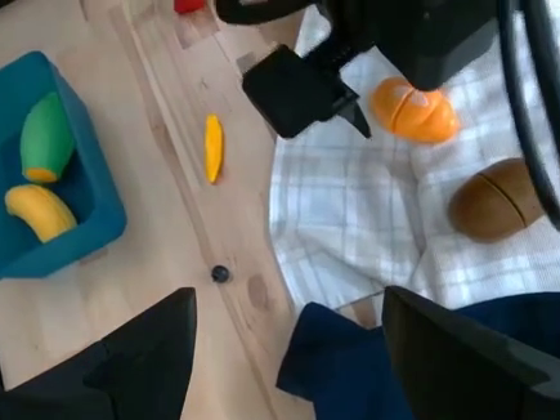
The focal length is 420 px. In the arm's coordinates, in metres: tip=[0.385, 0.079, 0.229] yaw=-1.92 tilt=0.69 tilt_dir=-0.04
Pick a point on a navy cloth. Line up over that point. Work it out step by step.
Navy cloth: at (334, 372)
Where the gripper would land: (339, 335)
Gap right in the image ≈ -0.004 m
Gap up in the image ≈ -0.024 m
Image right, in the arm's axes = (cos(yaw), sin(yaw)) = (cos(-1.92), sin(-1.92)) = (-0.342, -0.940)
Image up, in the arm's axes = (-sin(yaw), cos(yaw)) = (0.940, -0.342)
Move = gap right × image right + gap up × image up = -0.004 × (-0.342, -0.940) + (-0.024) × (0.940, -0.342) = (-0.021, 0.012) m
Goal = tip + move = (0.385, 0.079) + (-0.021, 0.012) = (0.364, 0.091) m
Length of the move = √((-0.021)² + 0.012²) = 0.024 m
Lined up already (within 0.02 m)? 0.024 ≥ 0.02, so no
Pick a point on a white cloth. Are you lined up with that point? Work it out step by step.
White cloth: at (363, 236)
Where the gripper would land: (339, 335)
Gap right in the image ≈ 0.023 m
Gap up in the image ≈ 0.078 m
Image right, in the arm's axes = (cos(yaw), sin(yaw)) = (cos(-1.92), sin(-1.92)) = (-0.342, -0.940)
Image up, in the arm's axes = (-sin(yaw), cos(yaw)) = (0.940, -0.342)
Move = gap right × image right + gap up × image up = 0.023 × (-0.342, -0.940) + 0.078 × (0.940, -0.342) = (0.065, -0.048) m
Goal = tip + move = (0.385, 0.079) + (0.065, -0.048) = (0.450, 0.031) m
Length of the move = √(0.065² + (-0.048)²) = 0.081 m
Lined up (within 0.02 m)? 0.081 ≥ 0.02, so no
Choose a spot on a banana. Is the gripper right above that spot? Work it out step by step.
Banana: at (34, 204)
Where the gripper would land: (339, 335)
Gap right in the image ≈ -0.263 m
Gap up in the image ≈ 0.117 m
Image right, in the arm's axes = (cos(yaw), sin(yaw)) = (cos(-1.92), sin(-1.92)) = (-0.342, -0.940)
Image up, in the arm's axes = (-sin(yaw), cos(yaw)) = (0.940, -0.342)
Move = gap right × image right + gap up × image up = -0.263 × (-0.342, -0.940) + 0.117 × (0.940, -0.342) = (0.200, 0.207) m
Goal = tip + move = (0.385, 0.079) + (0.200, 0.207) = (0.585, 0.286) m
Length of the move = √(0.200² + 0.207²) = 0.288 m
Lined up (within 0.02 m)? 0.288 ≥ 0.02, so no
